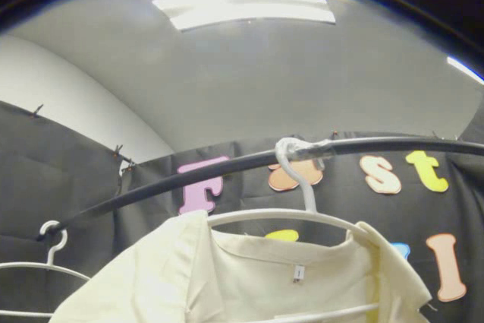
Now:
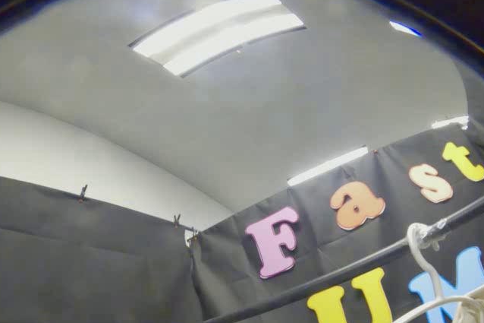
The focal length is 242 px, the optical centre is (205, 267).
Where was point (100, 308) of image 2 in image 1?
[14, 216]
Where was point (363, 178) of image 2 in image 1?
hidden
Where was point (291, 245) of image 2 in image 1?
[216, 192]
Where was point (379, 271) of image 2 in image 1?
[293, 234]
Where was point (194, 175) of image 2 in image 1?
[155, 116]
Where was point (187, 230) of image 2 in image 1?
[124, 160]
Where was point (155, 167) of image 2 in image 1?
[119, 100]
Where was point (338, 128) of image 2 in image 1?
[316, 110]
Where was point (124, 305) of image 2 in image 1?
[37, 217]
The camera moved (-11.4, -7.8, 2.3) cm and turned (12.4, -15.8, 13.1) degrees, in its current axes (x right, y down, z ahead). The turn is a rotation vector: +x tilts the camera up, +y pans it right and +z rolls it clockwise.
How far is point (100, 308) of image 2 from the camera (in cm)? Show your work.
Same point in image 1: (14, 216)
Lens distortion: too large to triangulate
Estimated depth ~ 81.9 cm
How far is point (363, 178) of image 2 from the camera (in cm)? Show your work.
Same point in image 1: hidden, so can't triangulate
Estimated depth ~ 83.7 cm
